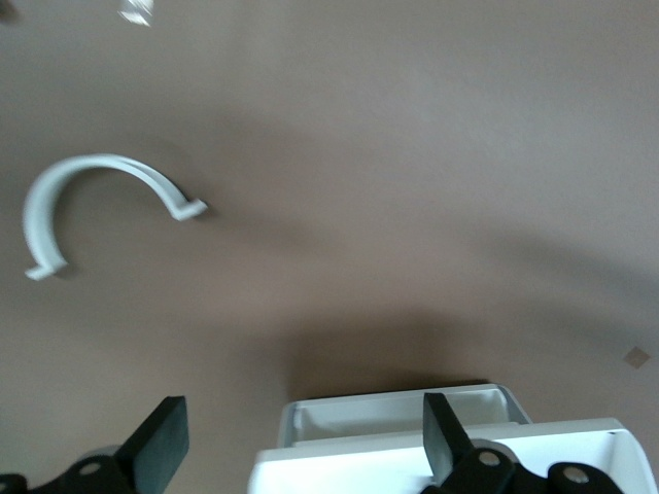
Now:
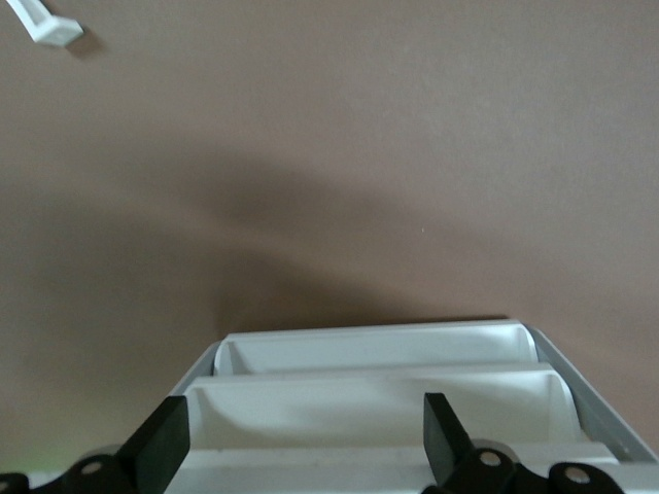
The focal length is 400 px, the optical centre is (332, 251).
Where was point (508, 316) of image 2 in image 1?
[489, 380]
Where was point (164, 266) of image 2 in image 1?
[252, 355]
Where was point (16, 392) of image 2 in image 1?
hidden
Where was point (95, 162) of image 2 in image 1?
[205, 288]
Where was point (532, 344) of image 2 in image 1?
[503, 402]
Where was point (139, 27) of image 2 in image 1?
[246, 202]
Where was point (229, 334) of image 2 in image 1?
[300, 401]
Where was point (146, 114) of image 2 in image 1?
[247, 258]
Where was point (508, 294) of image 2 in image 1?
[487, 366]
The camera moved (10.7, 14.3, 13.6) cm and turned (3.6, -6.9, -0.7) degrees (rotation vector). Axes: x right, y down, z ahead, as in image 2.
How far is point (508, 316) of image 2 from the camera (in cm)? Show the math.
In image 1: (489, 380)
Lens distortion: small
Corrected for the turn = (489, 380) rotated by (-3.6, 6.9, 0.7) degrees = (550, 419)
Shift in y = 419 − 316 = 103 px
Pixels from centre = 419 − 251 = 168 px
Depth = (focal length × move down − pixels from centre × move ahead) / shift = (400 × 14.3 − 168 × 13.6) / 103 = (5720 − 2284.8) / 103 = 3435.2 / 103 = 33.4 cm
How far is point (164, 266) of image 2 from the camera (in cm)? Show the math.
In image 1: (252, 355)
Lens distortion: small
Corrected for the turn = (252, 355) rotated by (-3.6, 6.9, 0.7) degrees = (299, 380)
Shift in x = 299 − 164 = 135 px
Pixels from centre = 299 − 332 = -33 px
Depth = (focal length × move right − pixels from centre × move ahead) / shift = (400 × 10.7 − (-33) × 13.6) / 135 = (4280 − (-448.8)) / 135 = 4728.8 / 135 = 35.0 cm
